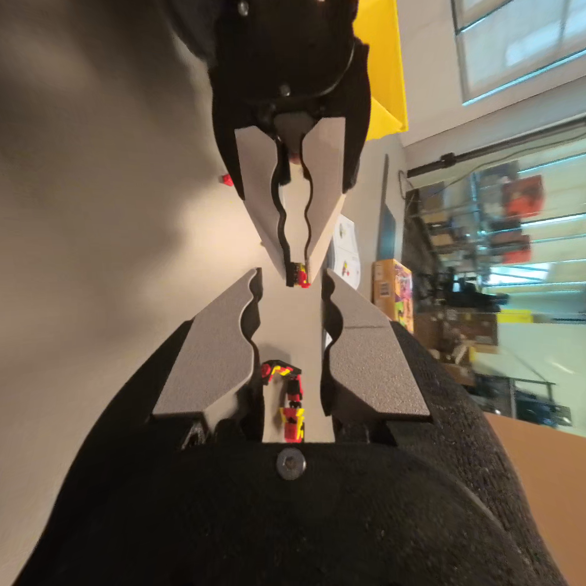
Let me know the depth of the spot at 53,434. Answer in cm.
Around 14.9 centimeters
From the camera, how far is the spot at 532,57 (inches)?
Around 88.9 inches
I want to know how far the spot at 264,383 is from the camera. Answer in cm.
Around 25.9 centimeters
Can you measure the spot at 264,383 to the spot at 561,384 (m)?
Around 7.041 meters
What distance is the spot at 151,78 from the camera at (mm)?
Around 202 millimeters
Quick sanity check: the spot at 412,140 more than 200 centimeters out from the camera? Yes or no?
Yes
